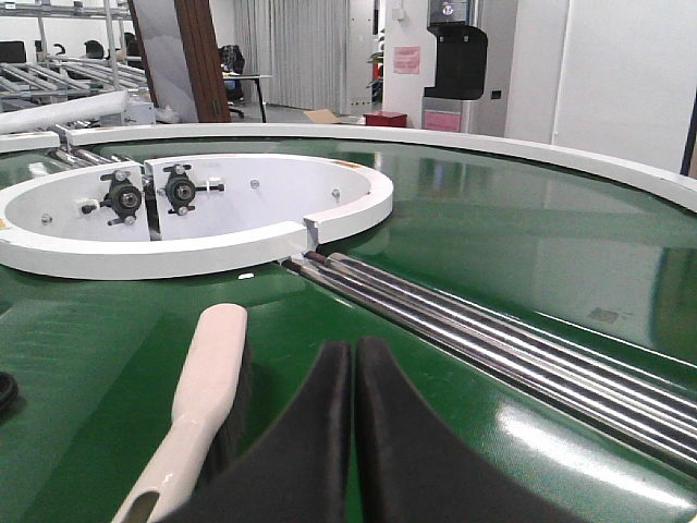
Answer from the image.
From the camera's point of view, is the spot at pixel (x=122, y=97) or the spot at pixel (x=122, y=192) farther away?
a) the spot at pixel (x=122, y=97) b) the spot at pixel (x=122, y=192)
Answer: a)
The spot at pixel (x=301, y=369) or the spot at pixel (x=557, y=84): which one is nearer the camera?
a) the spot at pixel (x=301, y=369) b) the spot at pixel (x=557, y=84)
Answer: a)
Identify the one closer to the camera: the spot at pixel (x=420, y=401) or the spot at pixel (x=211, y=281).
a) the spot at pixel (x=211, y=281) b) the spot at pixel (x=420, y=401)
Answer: b)
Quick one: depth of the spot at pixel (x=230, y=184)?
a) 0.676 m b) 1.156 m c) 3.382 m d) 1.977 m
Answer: b)
